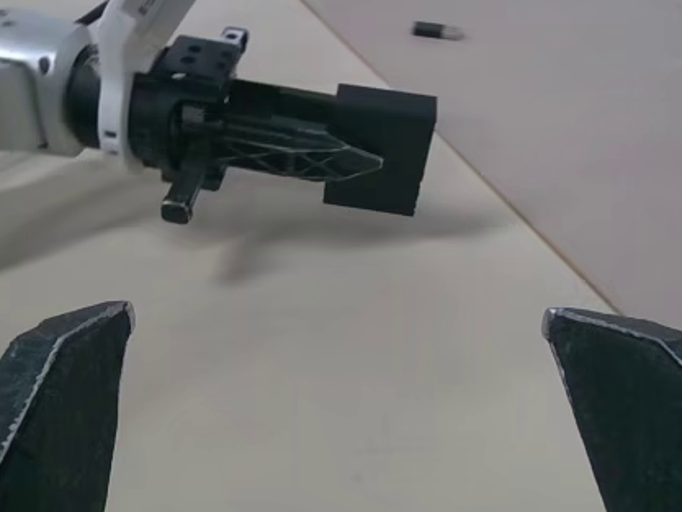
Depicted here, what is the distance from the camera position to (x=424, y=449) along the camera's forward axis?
266 millimetres

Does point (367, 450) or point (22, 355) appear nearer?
point (22, 355)

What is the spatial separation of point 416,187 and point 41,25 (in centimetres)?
19.5

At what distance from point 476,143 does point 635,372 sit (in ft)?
1.150

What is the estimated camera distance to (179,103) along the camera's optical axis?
10.98 inches

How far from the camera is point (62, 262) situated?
31.4 centimetres

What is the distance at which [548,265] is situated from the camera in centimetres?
34.4

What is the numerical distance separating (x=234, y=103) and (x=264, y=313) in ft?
0.322

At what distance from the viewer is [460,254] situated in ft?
1.118

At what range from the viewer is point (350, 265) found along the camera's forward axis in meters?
0.327

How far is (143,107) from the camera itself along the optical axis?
0.279 m

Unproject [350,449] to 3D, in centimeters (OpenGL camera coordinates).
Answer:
(0.4, -7.8, -26.4)

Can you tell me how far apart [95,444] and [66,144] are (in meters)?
0.258

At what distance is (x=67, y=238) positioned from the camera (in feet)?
1.069

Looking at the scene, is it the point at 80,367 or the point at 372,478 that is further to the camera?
the point at 372,478

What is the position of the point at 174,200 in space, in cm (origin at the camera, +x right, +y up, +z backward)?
(-7.4, 2.5, -28.1)

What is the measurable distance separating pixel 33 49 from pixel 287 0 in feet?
0.980

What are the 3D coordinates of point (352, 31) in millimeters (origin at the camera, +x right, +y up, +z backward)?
(8, 176, -507)

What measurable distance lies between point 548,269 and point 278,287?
0.140m

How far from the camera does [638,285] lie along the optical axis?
343mm

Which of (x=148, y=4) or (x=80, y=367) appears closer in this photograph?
(x=80, y=367)
